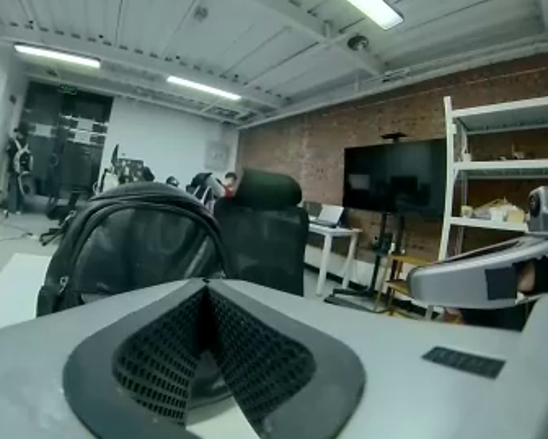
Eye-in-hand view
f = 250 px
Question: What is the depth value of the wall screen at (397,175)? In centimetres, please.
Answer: It's roughly 256.3 centimetres from the lens.

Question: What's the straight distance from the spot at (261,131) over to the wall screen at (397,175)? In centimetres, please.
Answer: They're about 296.6 centimetres apart.

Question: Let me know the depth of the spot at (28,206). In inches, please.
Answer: About 111.9 inches from the camera.

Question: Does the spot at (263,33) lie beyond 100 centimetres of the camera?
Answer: Yes

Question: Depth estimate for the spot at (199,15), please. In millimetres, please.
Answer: Around 1882 millimetres.

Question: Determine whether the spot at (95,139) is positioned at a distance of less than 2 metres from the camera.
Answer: No

